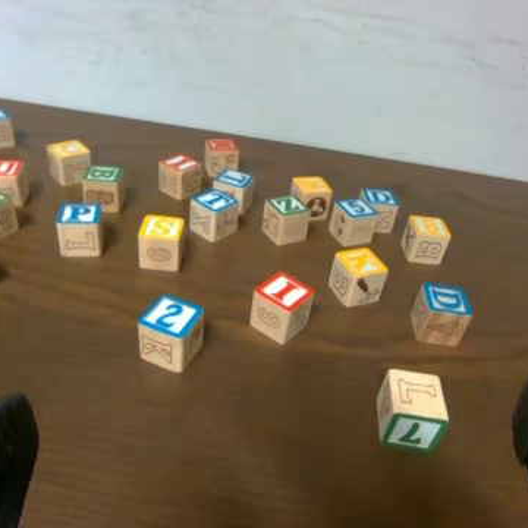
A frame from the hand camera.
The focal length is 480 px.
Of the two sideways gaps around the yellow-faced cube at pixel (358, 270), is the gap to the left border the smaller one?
no
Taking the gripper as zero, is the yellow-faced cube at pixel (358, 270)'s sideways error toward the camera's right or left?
right
